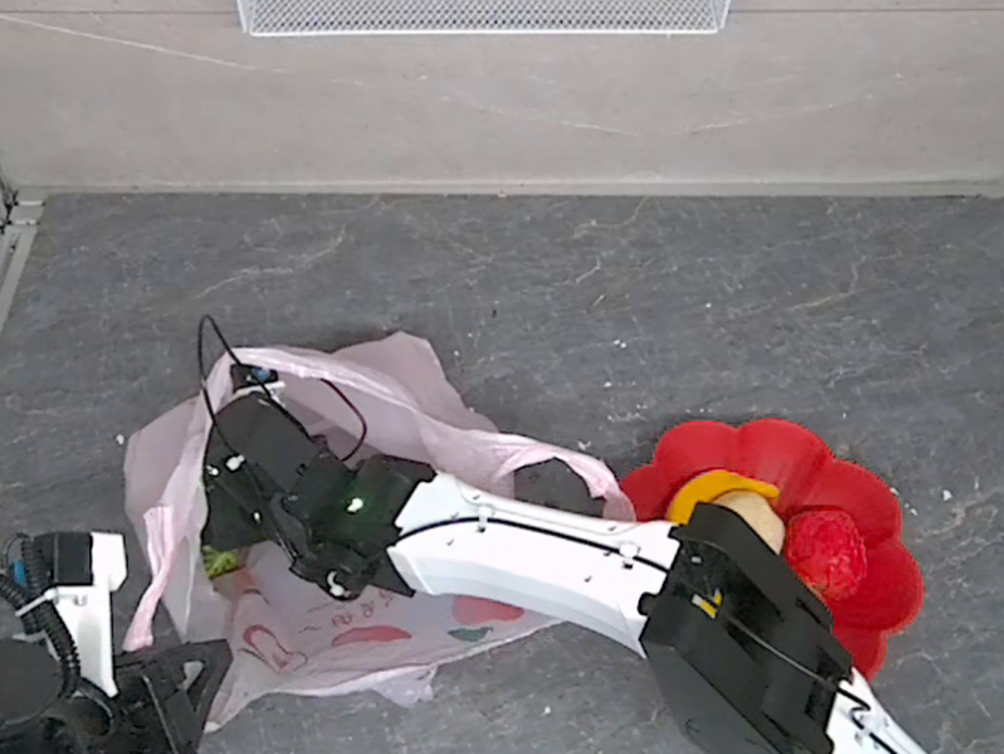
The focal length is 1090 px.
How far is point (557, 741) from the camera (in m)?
0.853
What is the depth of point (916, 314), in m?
1.131
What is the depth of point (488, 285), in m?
1.151
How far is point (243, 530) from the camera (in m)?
0.824
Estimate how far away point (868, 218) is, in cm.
121.8
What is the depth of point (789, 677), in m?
0.586
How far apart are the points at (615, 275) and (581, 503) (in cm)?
46.5
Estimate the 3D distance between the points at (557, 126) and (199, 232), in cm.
41.3
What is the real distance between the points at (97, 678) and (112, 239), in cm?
69.9
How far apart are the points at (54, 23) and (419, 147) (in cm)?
40.1
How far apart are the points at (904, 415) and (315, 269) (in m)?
0.613
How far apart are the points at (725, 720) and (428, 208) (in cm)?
74.3
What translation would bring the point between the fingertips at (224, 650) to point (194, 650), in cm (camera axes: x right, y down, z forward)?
-1.1, -1.0, -2.9
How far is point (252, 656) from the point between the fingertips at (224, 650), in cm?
7.1
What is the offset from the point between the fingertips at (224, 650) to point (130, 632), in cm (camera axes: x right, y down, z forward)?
-4.3, -2.7, -5.1
